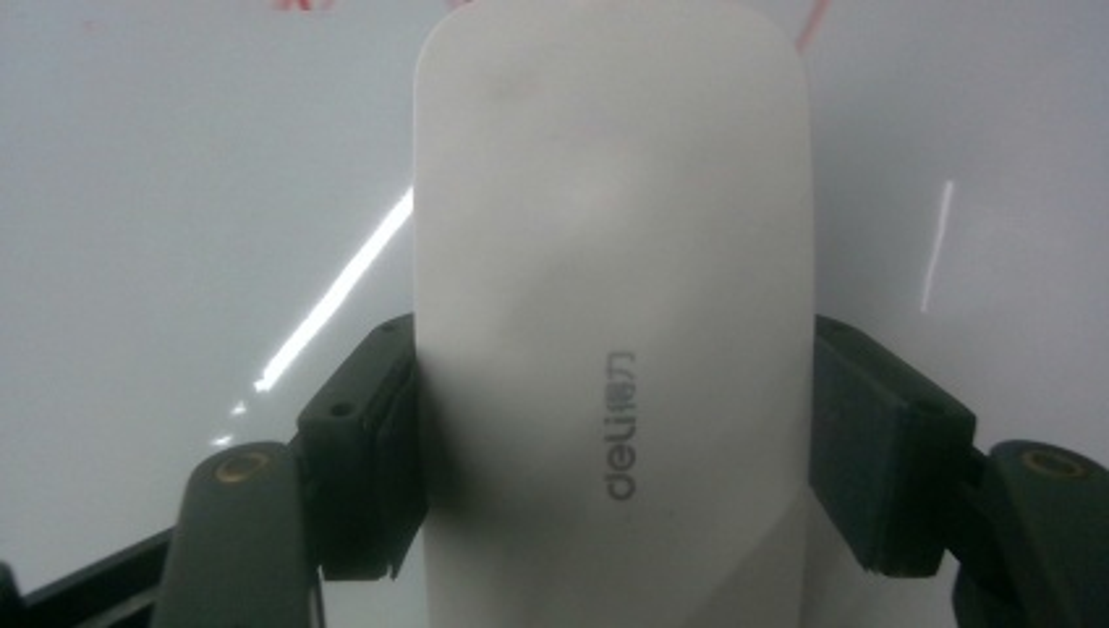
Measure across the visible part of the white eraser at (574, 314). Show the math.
True size ≈ 6.2 cm
Opposite edges: (417, 314), (814, 314)
Size in pixels = 814 − 417 = 397 px
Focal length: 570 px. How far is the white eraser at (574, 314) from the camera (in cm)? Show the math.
Distance from the camera = focal length × true size ÷ size in pixels = 570 × 6.2 ÷ 397 = 8.9 cm
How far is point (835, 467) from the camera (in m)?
0.083
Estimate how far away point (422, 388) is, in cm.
8.8
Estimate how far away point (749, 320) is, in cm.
8.8
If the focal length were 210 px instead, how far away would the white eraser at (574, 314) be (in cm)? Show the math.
Distance from the camera = focal length × true size ÷ size in pixels = 210 × 6.2 ÷ 397 = 3.3 cm
